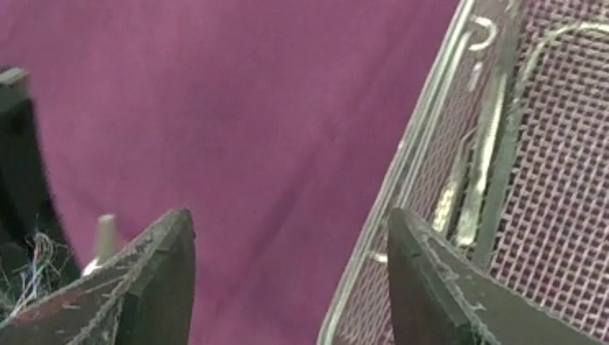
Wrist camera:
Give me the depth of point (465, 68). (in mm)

350 mm

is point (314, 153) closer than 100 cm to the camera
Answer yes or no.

Yes

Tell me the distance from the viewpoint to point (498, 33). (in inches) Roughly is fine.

15 in

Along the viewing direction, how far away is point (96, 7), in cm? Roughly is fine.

55 cm

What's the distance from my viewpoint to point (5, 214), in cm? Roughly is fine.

24 cm

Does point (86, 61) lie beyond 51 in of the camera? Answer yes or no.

No

